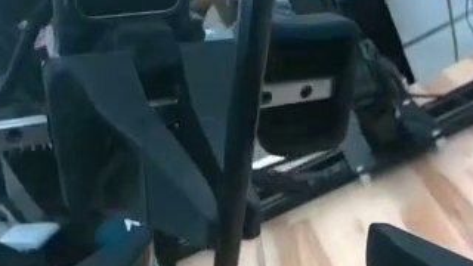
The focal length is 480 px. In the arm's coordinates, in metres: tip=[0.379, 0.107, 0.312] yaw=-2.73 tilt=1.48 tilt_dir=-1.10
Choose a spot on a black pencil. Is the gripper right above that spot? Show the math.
Black pencil: pixel (237, 113)
Where the gripper would land: below the picture
Offset right in the picture ~ 0.007 m
Offset up in the picture ~ 0.016 m
Picture right, in the arm's axes = (cos(yaw), sin(yaw)) = (cos(-2.73), sin(-2.73)) = (-0.916, -0.400)
Picture up, in the arm's axes = (-sin(yaw), cos(yaw)) = (0.400, -0.916)
Move = offset right * picture right + offset up * picture up = 0.007 * (-0.916, -0.400) + 0.016 * (0.400, -0.916) = (0.000, -0.017) m
New position = tip + move = (0.379, 0.107) + (0.000, -0.017) = (0.379, 0.090) m
Length of the move = sqrt(0.000**2 + (-0.017)**2) = 0.017 m
Lined up (within 0.02 m)? 0.017 < 0.02, so yes
